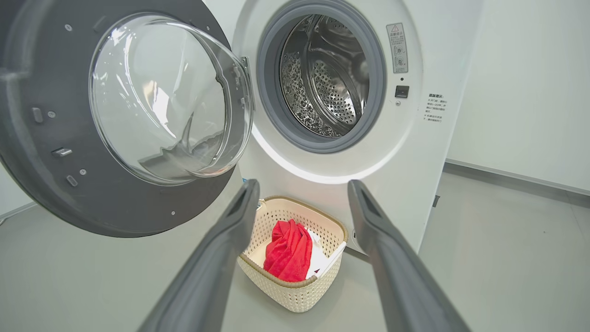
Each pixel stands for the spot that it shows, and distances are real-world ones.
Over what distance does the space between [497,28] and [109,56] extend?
0.956 m

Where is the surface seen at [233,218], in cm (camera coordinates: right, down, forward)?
(-2.3, 1.3, 8.5)

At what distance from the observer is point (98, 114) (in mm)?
274

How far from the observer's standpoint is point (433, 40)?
0.327 m

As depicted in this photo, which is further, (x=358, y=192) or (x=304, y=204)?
(x=304, y=204)

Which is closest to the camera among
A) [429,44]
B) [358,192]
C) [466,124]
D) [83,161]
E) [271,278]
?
[358,192]

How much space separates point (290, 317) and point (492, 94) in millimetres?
926

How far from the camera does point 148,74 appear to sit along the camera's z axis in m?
0.323

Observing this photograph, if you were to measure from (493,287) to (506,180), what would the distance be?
1.965 ft

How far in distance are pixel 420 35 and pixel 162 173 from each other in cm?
45.4

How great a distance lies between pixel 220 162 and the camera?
42.9 centimetres

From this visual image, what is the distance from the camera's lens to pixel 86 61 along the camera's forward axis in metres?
0.254

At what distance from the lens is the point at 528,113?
69.1 centimetres

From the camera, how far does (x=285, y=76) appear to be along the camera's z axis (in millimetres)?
547

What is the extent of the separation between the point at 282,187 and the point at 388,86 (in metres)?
0.374

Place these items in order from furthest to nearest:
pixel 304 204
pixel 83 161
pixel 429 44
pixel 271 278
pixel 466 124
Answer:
pixel 466 124 → pixel 304 204 → pixel 271 278 → pixel 429 44 → pixel 83 161

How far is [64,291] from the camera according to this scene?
584mm

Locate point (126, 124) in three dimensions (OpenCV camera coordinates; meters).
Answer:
(-0.229, -0.081, 0.304)

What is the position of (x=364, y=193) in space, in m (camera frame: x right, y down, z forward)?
(0.031, 0.004, 0.100)

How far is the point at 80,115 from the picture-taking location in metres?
0.255

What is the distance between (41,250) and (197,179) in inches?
29.74

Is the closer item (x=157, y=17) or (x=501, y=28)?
(x=157, y=17)

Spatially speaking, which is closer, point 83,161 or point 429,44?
point 83,161
